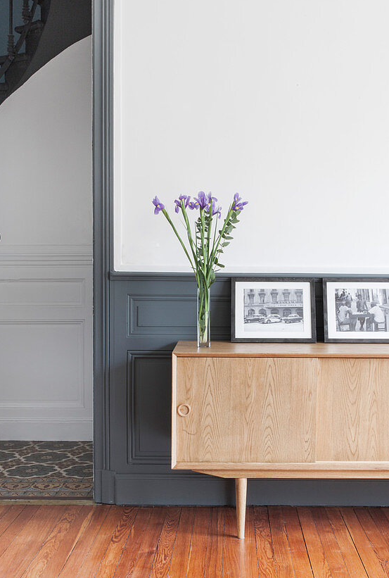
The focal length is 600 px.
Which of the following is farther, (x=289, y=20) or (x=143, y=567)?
(x=289, y=20)

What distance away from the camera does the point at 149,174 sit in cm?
273

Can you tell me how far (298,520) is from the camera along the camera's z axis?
2626 millimetres

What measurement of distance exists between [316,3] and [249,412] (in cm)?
182

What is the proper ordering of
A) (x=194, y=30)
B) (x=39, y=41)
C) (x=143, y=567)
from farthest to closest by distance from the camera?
(x=39, y=41) > (x=194, y=30) > (x=143, y=567)

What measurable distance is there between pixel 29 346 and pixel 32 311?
22 centimetres

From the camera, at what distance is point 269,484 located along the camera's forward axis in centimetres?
277

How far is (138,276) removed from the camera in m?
2.73

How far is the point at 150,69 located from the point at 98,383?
1.45m

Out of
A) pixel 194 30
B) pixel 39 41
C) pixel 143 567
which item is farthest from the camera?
pixel 39 41

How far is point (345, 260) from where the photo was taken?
9.06 ft

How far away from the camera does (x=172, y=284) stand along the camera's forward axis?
108 inches

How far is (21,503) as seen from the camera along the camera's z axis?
274cm

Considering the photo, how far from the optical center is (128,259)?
9.03 ft

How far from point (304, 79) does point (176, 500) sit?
6.54 feet

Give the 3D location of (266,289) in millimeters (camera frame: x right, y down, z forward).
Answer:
(322, 3, 2721)

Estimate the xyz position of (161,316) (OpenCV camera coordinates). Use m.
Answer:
(-0.15, 0.13, 2.75)

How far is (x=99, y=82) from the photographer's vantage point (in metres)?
2.70

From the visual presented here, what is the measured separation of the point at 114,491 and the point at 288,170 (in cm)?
166

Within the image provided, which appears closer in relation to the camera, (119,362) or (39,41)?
(119,362)

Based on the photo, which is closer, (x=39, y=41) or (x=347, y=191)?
(x=347, y=191)

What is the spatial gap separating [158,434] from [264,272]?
2.90 feet

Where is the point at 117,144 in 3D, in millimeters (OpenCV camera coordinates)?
(-347, -652, 2708)
